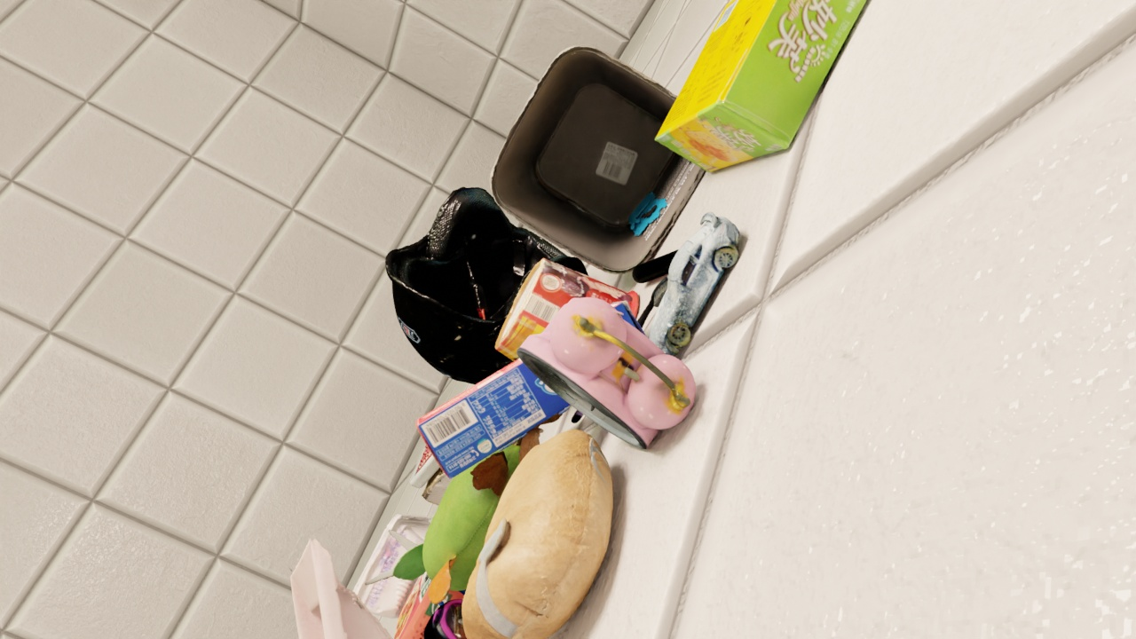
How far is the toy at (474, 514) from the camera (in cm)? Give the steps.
Opposite edges: (539, 427), (430, 594)
Actual size ≈ 19.8 cm
Size in the image = √((539 - 430)² + (594 - 427)²) = 199 px
Focal length ≈ 810 px
Depth = focal length · actual size / size in the image = 810 · 19.8 / 199 = 80.6 cm
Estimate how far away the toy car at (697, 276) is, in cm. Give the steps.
Opposite edges: (730, 220), (657, 345)
Actual size ≈ 11.4 cm
Size in the image = √((730 - 657)² + (345 - 220)²) = 145 px
Depth = focal length · actual size / size in the image = 810 · 11.4 / 145 = 63.7 cm
